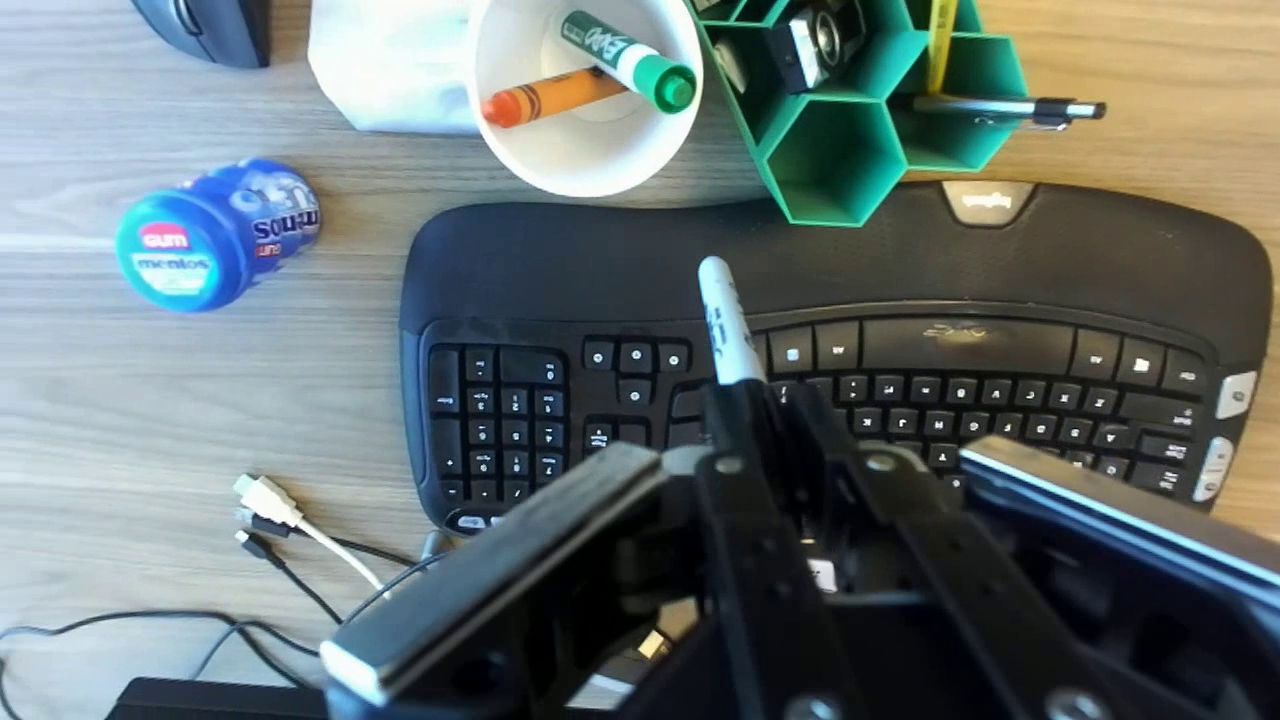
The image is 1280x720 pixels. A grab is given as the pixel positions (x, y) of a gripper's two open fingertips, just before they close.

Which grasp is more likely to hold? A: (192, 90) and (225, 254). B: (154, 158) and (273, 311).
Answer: B

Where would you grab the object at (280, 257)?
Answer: [[159, 163], [260, 311]]

